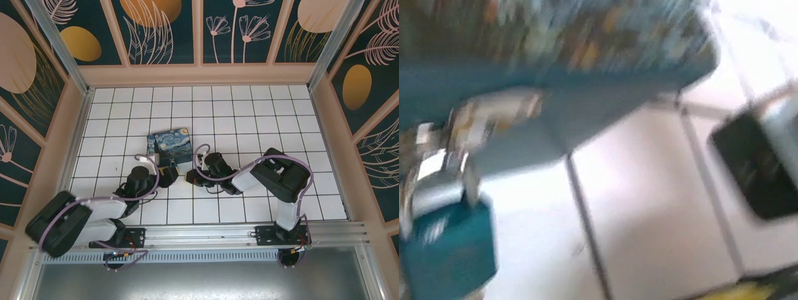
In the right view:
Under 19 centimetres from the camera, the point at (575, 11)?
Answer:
Yes
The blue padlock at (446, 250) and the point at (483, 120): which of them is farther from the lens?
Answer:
The blue padlock at (446, 250)
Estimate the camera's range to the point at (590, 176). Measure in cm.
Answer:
About 20.3 centimetres
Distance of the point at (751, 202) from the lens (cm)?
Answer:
About 19.4 centimetres
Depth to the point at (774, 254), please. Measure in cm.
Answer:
About 28.4 centimetres
